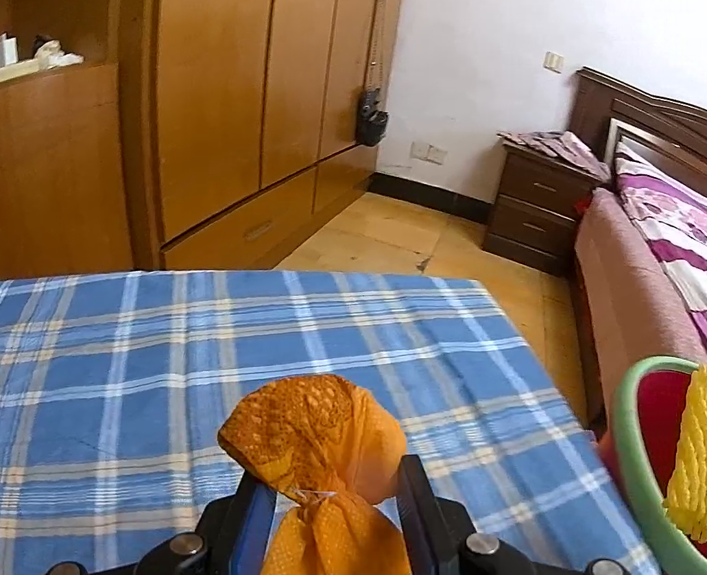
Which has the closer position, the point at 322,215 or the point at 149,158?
the point at 149,158

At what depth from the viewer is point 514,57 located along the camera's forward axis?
1.73 metres

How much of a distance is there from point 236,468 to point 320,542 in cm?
14.9

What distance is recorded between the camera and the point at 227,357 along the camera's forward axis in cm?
29.6

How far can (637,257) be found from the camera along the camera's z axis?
1.03 metres

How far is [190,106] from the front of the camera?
775mm

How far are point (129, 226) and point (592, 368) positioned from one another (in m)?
1.32

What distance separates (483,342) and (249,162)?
0.90 metres

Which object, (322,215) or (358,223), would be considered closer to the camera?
(322,215)

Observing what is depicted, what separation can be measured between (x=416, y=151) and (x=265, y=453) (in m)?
2.21

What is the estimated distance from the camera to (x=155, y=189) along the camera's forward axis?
77.4 cm

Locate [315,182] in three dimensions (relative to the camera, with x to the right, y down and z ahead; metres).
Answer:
(-0.139, -0.393, 1.540)

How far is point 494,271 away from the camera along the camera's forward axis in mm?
1745

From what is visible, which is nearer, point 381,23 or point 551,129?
point 381,23

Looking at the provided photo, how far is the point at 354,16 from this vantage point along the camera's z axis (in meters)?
1.34

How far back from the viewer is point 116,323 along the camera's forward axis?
309 mm

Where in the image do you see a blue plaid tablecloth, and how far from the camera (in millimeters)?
[70,383], 247 millimeters

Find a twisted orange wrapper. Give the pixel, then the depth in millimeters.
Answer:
(321, 486), 95 millimeters

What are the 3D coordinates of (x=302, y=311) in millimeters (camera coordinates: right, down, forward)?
(-44, 20, 358)
